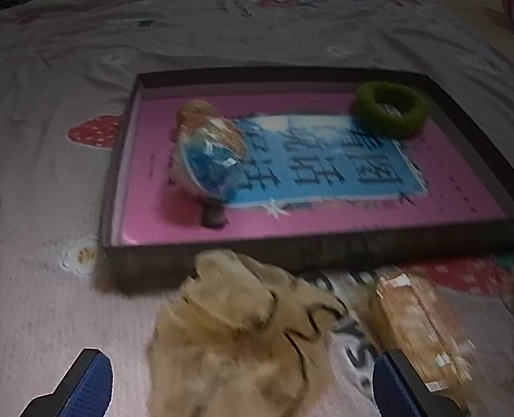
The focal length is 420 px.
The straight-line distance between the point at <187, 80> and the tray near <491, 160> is 29.1cm.
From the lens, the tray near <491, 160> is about 32.2cm away.
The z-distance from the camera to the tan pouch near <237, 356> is 17.4cm.
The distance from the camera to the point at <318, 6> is 66.9cm.
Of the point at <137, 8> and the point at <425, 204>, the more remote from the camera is the point at <137, 8>.
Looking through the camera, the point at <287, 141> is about 34.9cm away.
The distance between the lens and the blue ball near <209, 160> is 26.3cm.
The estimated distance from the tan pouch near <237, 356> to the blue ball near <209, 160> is 13.2cm.
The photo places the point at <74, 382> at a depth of 9.1cm.
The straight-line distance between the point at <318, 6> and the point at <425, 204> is 51.1cm.
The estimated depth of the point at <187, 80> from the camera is 39.5cm.
